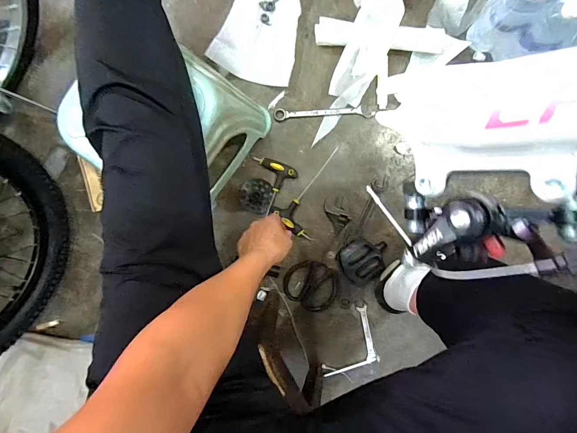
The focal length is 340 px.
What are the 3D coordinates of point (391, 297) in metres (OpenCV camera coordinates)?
(0.205, 0.157, 0.671)

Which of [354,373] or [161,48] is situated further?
[354,373]

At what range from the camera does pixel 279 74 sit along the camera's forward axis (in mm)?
704

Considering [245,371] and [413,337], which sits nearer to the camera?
[245,371]

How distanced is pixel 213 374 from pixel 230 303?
77mm

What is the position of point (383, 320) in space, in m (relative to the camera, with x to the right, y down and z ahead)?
(0.218, 0.234, 0.778)

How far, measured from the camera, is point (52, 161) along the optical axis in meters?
0.77

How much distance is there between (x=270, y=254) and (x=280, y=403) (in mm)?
196

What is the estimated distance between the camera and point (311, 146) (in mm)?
713

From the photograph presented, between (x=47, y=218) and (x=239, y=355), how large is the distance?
533 millimetres

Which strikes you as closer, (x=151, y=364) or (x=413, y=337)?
(x=151, y=364)

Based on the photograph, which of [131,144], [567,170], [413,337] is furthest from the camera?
[413,337]

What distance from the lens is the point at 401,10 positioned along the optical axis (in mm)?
603

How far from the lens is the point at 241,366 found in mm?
463

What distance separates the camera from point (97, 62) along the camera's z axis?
424 millimetres

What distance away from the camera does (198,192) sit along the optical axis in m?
0.49

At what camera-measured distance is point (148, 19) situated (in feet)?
1.51

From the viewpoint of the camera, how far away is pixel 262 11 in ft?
2.25

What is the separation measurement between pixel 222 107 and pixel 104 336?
0.34m

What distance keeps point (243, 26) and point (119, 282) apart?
548 mm

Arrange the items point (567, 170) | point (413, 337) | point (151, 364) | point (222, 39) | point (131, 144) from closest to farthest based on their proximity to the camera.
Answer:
point (567, 170), point (151, 364), point (131, 144), point (222, 39), point (413, 337)

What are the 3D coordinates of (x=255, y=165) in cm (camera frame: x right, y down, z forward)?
(-7.0, -11.1, 73.1)

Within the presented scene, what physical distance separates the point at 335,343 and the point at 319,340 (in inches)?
1.44
